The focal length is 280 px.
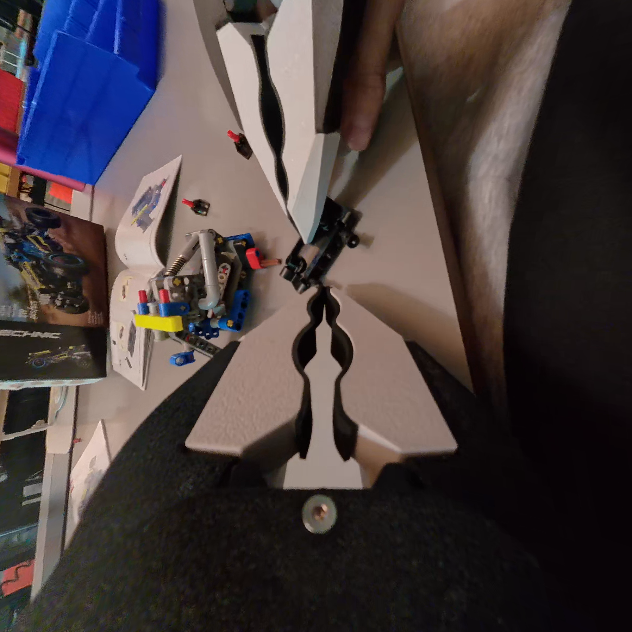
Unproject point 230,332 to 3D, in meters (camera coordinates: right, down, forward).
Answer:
(-0.068, 0.013, 0.228)

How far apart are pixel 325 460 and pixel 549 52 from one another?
25.0cm

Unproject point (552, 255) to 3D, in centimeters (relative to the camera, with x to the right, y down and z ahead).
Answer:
(8.7, -2.3, 10.3)

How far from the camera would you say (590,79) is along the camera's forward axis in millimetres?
98

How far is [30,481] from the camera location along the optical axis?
188.4 centimetres

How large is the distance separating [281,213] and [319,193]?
0.217 ft

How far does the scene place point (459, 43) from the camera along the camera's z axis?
0.204m

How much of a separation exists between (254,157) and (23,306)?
1.113ft

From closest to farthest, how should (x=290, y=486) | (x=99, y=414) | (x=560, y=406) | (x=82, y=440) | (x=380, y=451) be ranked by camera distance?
1. (x=380, y=451)
2. (x=560, y=406)
3. (x=290, y=486)
4. (x=99, y=414)
5. (x=82, y=440)

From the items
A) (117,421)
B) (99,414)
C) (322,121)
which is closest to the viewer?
(322,121)

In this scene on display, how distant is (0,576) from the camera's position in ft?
5.456

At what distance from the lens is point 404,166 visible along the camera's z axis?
0.494 feet

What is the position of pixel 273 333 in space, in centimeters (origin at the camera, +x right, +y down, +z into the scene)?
(-1.5, 0.6, 10.1)

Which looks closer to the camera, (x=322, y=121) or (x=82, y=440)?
(x=322, y=121)

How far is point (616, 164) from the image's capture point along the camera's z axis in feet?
0.282

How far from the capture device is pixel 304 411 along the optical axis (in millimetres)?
73

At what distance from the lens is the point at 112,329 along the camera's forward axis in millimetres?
364

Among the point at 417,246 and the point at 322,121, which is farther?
the point at 417,246

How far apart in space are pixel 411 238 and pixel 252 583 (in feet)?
0.461

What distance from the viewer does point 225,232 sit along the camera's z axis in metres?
0.250

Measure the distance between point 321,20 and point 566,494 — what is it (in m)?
0.185

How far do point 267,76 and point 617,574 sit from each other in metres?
0.228

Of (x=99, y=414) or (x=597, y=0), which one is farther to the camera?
(x=99, y=414)
